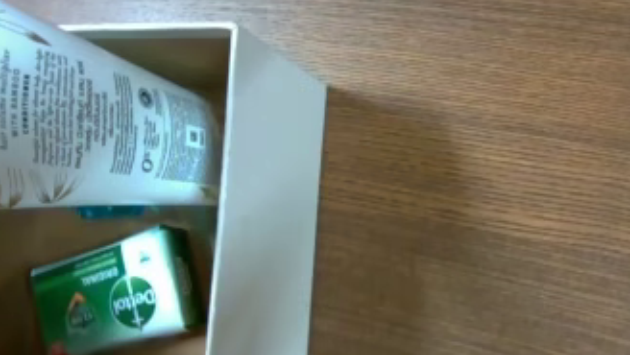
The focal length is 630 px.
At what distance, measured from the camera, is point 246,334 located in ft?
0.88

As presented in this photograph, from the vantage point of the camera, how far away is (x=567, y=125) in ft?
0.97

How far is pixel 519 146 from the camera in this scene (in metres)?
0.30

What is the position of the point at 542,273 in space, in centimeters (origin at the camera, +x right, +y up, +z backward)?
(11.2, -4.7, -29.3)

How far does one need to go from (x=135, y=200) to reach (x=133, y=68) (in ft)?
0.17

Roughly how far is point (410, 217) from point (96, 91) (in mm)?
162

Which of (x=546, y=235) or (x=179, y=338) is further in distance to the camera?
(x=179, y=338)

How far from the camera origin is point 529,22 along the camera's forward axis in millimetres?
308

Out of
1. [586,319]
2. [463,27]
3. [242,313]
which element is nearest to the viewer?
[242,313]

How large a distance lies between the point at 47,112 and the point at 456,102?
19.0 cm

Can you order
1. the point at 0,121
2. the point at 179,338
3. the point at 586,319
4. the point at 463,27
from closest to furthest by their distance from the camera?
the point at 0,121 < the point at 586,319 < the point at 463,27 < the point at 179,338

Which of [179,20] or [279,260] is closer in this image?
[279,260]

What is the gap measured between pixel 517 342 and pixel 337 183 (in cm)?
12.5

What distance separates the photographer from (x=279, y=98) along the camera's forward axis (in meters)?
0.29

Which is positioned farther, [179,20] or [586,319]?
[179,20]

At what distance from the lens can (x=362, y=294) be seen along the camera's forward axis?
0.33 m

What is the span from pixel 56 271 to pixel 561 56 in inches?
11.47

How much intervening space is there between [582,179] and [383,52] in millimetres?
124

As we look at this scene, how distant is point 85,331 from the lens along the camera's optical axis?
1.150ft

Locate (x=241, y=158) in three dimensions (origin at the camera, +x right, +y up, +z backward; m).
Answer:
(-0.028, 0.008, -0.255)

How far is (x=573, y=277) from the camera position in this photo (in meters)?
0.29

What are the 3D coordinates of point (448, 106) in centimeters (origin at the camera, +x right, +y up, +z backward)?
(7.0, 3.7, -31.9)

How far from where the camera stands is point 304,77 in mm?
313
